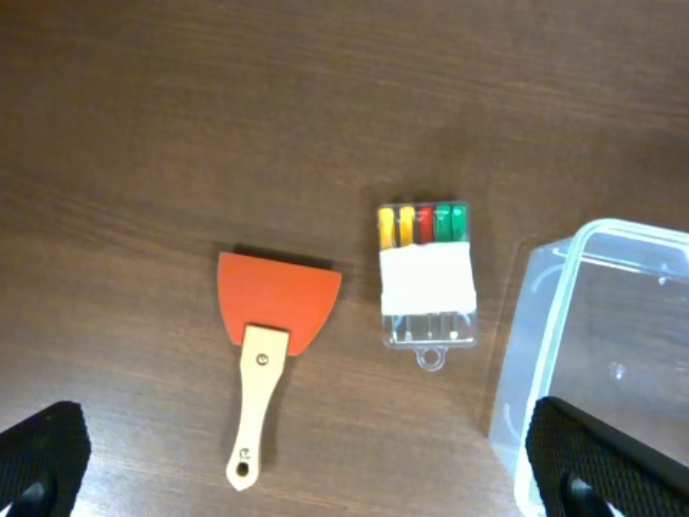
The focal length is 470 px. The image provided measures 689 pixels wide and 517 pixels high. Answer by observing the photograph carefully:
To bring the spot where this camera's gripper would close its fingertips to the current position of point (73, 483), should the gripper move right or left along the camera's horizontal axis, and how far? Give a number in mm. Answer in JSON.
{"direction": "left", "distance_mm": 45}

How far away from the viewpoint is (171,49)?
15.26 inches

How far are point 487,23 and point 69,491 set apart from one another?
1.377 feet

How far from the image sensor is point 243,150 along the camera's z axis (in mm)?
383

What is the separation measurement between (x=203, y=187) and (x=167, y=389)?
0.558 feet

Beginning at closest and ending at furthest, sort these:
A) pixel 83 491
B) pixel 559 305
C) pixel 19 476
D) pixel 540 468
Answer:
pixel 19 476 < pixel 540 468 < pixel 559 305 < pixel 83 491

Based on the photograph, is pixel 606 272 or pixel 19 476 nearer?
pixel 19 476

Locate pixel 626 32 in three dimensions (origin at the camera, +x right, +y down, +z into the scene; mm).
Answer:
(225, -181, 387)

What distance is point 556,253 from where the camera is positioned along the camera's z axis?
333 mm

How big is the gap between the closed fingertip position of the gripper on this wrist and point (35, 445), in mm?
49

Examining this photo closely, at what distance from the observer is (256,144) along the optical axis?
383 mm

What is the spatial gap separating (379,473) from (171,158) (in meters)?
0.308

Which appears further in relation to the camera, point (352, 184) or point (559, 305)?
point (352, 184)

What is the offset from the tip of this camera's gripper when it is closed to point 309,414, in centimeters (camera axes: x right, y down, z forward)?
(-2.1, 9.1, 27.9)

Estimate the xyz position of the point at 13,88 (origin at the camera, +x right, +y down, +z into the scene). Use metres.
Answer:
(-0.290, -0.150, 0.386)

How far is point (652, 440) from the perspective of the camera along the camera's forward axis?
0.373 metres

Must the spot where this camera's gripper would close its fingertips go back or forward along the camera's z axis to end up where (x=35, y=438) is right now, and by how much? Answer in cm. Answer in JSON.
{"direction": "back", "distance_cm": 2.0}

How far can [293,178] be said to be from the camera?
0.382 metres

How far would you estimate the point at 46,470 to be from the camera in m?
0.077

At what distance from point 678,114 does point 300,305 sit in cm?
33.4

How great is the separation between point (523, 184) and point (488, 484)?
23.8 cm

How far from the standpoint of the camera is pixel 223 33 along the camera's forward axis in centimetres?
38.8

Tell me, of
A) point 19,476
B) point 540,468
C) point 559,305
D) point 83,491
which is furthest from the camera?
point 83,491

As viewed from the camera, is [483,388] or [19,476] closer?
[19,476]

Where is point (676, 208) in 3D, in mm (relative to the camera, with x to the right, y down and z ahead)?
(260, -39, 381)

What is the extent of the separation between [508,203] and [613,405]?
17.6 centimetres

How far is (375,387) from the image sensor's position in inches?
14.74
